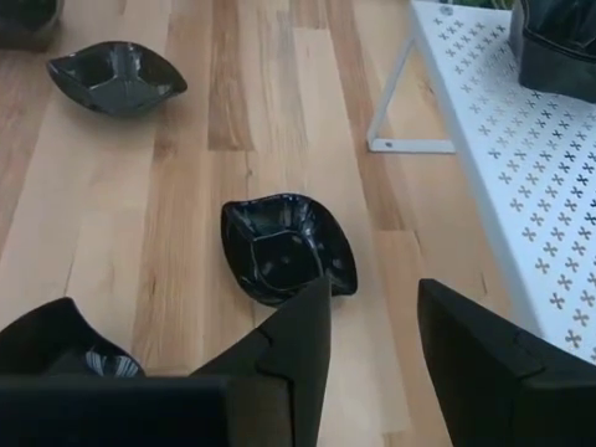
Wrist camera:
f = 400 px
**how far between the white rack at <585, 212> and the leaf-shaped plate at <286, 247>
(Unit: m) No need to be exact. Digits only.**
0.18

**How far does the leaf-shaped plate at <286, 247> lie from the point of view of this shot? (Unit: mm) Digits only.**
291

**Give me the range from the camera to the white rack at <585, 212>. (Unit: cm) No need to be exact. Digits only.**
19

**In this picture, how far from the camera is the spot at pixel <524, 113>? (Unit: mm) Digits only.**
222

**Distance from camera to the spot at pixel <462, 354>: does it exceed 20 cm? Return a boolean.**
false

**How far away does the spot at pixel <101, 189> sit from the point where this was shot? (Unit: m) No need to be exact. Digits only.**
0.32

